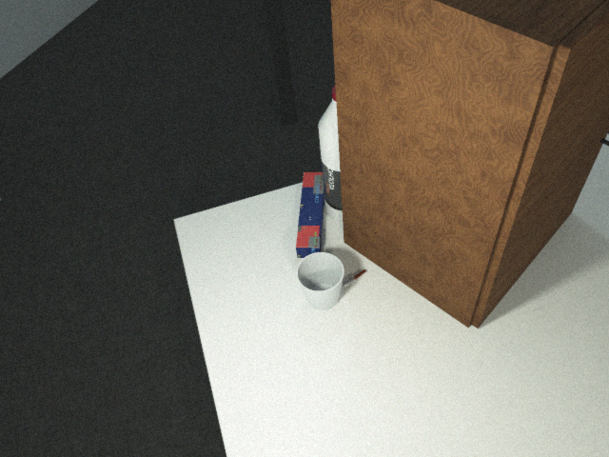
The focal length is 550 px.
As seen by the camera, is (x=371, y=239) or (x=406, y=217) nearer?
(x=406, y=217)

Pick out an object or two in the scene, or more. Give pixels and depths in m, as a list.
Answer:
- cup [321,278]: 1.050 m
- box [310,215]: 1.128 m

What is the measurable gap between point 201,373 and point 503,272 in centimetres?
123.8

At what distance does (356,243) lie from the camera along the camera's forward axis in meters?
1.085

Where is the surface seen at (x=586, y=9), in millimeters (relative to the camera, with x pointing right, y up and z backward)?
(300, 234, -563)

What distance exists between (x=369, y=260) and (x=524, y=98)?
21.84 inches

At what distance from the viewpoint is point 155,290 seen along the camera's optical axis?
6.759 feet

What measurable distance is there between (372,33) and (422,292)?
0.509 metres

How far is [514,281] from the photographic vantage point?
1004 millimetres

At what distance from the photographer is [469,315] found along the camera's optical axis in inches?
37.26

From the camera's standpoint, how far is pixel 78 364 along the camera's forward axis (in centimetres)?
190.3

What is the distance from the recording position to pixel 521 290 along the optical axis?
101.3 cm

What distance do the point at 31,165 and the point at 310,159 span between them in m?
1.256

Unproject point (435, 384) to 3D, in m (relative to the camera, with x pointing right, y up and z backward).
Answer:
(0.223, -0.265, -0.917)

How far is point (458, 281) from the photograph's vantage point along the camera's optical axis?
0.905 meters

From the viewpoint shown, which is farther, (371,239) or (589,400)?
(371,239)

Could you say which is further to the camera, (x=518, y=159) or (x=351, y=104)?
(x=351, y=104)

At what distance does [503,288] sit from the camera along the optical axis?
37.75 inches
